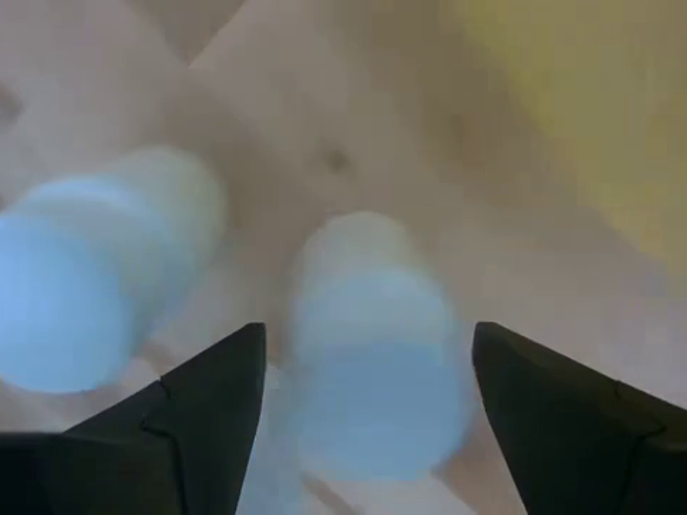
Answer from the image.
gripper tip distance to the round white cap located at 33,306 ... 2.7 in
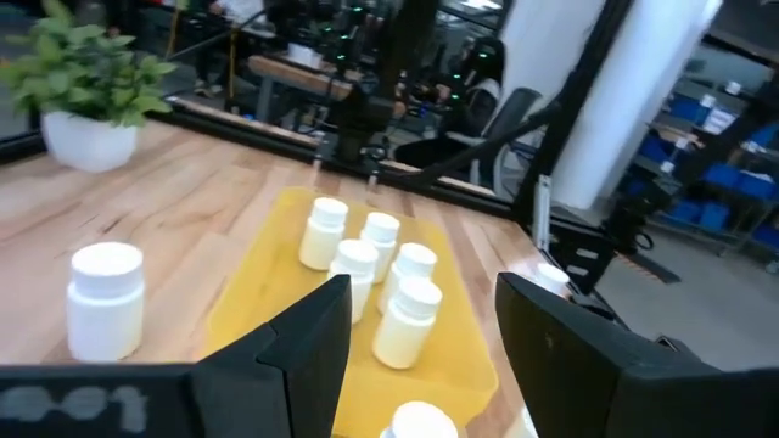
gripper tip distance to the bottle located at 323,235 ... 12.1 in
